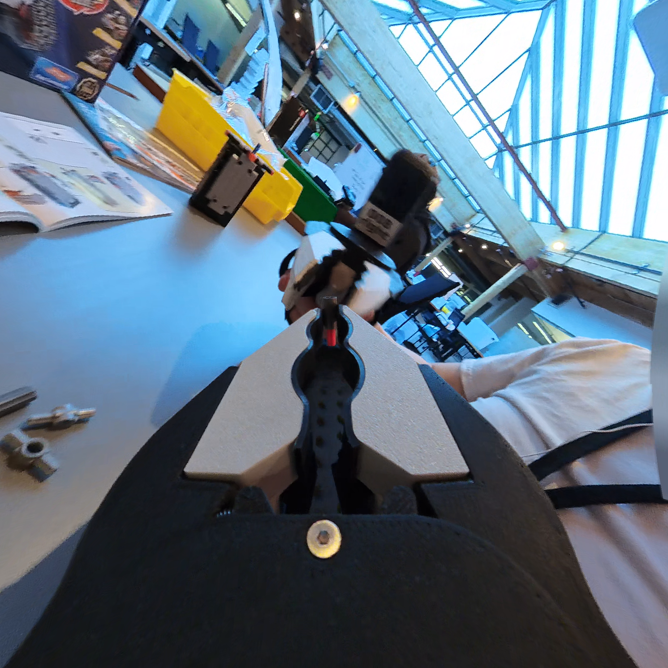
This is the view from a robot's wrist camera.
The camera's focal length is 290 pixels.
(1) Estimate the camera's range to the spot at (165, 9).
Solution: ~4902 mm.
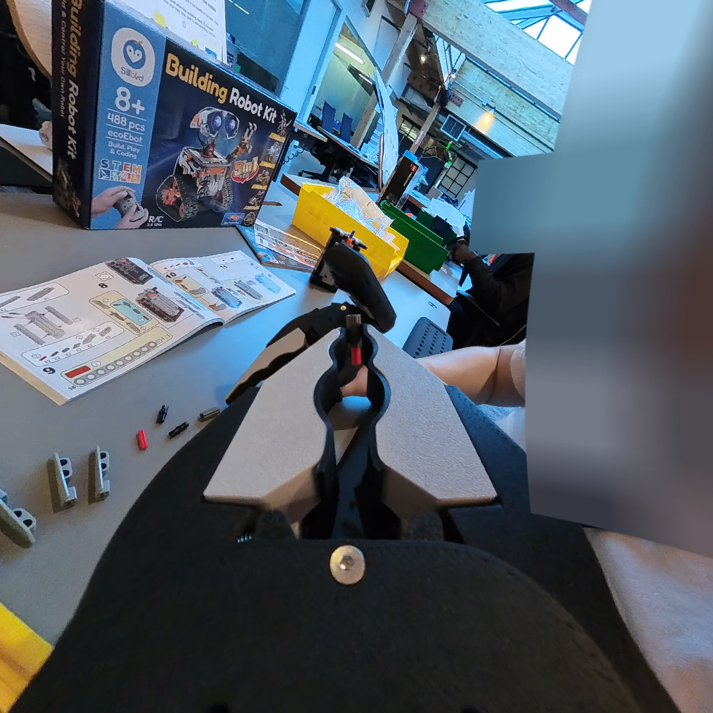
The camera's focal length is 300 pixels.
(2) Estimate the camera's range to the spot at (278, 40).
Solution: ~4789 mm.
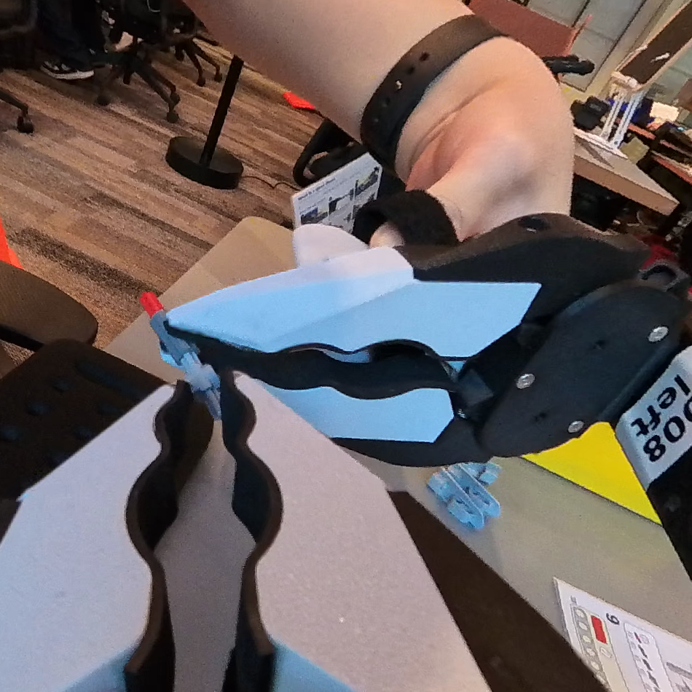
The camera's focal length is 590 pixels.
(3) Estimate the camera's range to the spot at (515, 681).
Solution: ~68 mm.
